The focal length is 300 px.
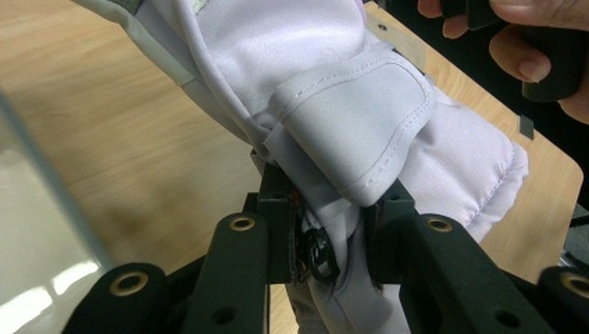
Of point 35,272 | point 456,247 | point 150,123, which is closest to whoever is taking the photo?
point 456,247

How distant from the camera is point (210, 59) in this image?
91 millimetres

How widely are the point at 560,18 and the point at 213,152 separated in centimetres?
23.6

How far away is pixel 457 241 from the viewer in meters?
0.068

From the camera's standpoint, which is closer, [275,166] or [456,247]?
[456,247]

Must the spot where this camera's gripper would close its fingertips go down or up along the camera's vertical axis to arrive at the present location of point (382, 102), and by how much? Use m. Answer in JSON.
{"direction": "up", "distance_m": 0.026}

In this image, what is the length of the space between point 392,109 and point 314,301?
6.2cm

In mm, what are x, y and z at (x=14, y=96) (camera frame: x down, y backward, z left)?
(-57, -245, 228)

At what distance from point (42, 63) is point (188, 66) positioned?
26.5cm

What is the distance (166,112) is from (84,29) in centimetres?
13.2

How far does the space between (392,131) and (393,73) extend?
0.078ft

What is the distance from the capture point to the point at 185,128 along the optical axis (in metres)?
0.273

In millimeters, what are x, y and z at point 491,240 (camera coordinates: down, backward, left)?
(75, -304, -201)

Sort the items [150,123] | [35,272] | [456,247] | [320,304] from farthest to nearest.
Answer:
[150,123] → [35,272] → [320,304] → [456,247]

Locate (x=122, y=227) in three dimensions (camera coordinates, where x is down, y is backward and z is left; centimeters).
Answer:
(4.4, -21.4, 12.2)

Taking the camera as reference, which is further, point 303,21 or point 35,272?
point 35,272

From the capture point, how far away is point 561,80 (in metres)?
0.149

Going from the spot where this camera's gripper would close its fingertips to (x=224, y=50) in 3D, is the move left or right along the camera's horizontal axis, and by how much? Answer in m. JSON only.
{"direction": "left", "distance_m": 0.032}

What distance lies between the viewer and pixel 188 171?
0.824ft

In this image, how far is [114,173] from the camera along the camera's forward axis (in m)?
0.233

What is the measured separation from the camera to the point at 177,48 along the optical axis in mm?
95

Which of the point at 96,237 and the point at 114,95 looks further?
the point at 114,95

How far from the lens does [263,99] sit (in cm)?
9.4

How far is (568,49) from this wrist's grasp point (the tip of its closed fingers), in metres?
0.138

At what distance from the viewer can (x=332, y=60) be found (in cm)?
10.3

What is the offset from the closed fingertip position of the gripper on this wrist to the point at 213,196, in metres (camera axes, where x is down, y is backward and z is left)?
(0.018, -0.133, 0.076)

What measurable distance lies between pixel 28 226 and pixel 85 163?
56 millimetres
